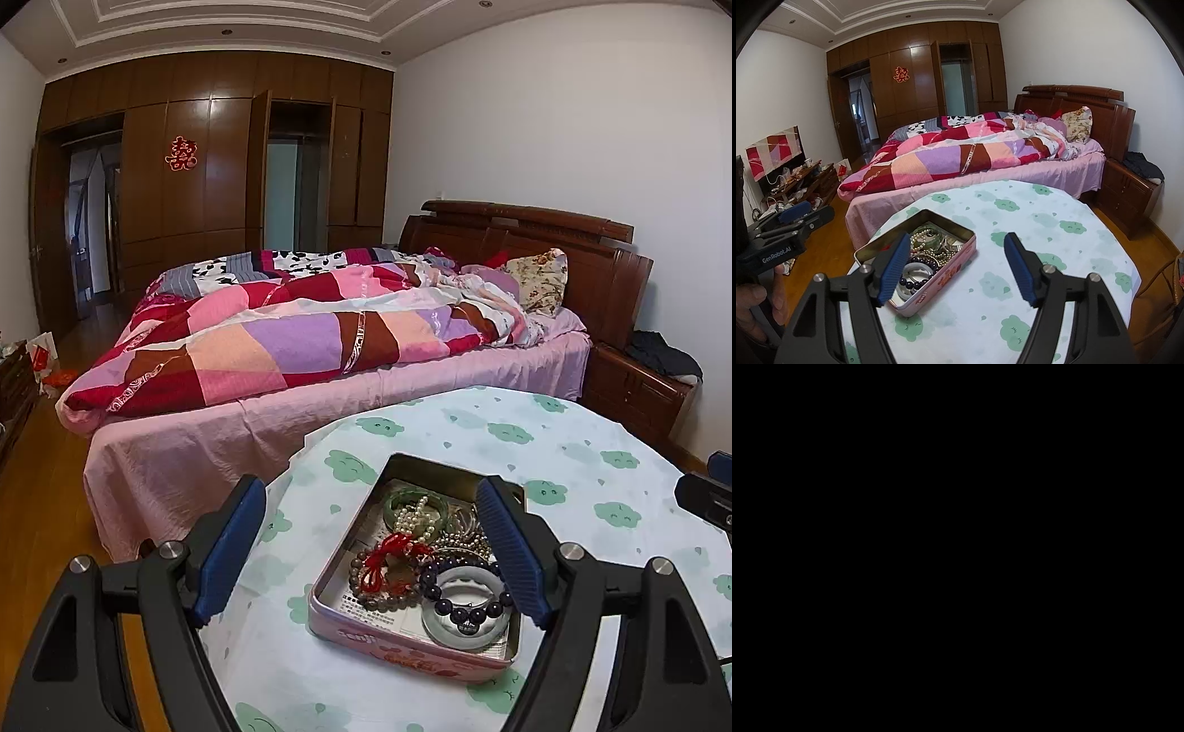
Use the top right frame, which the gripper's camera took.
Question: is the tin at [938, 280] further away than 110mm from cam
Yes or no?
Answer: Yes

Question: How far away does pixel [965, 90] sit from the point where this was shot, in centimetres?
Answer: About 347.1cm from the camera.

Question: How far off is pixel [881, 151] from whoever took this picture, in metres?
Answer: The depth is 1.398m.

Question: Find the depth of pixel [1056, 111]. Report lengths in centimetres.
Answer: It's about 158.2cm away.

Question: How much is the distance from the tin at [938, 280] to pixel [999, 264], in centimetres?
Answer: 12.1cm

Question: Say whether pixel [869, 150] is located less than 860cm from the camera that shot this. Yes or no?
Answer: Yes

